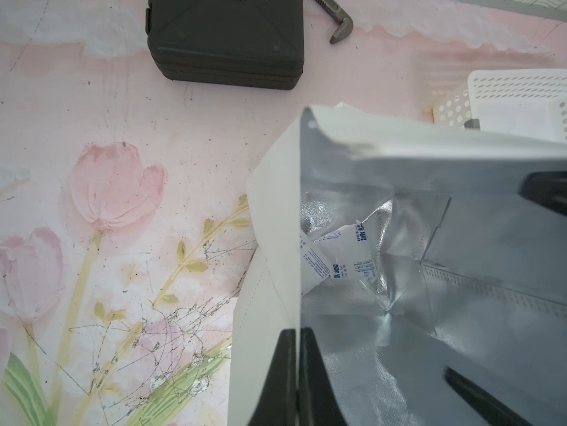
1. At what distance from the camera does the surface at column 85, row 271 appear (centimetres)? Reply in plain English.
The camera is 31.1 cm from the surface at column 85, row 271.
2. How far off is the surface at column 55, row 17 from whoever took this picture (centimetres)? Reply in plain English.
About 32.0 cm from the camera.
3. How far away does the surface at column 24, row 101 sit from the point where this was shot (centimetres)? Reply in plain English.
Maybe 31.0 cm.
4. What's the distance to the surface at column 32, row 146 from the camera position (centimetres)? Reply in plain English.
Estimated at 30.9 cm.
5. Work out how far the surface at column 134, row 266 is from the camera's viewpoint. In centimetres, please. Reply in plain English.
It's 31.9 cm away.
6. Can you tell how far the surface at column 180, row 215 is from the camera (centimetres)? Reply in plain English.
33.0 cm, roughly.
